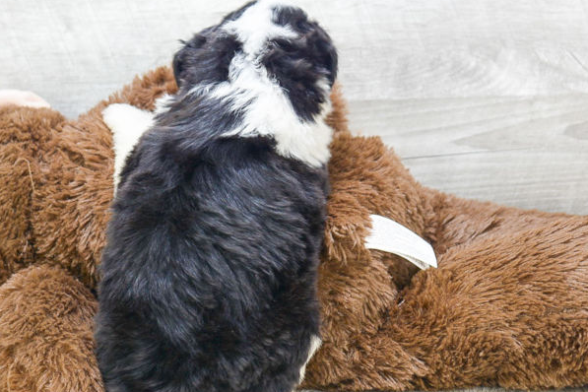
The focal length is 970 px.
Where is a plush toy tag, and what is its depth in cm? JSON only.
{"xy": [400, 242], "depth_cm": 58.2}
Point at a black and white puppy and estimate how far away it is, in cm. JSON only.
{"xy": [222, 236], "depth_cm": 52.5}
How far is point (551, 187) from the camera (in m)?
0.69
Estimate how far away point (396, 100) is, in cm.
68.4
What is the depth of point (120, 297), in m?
0.53
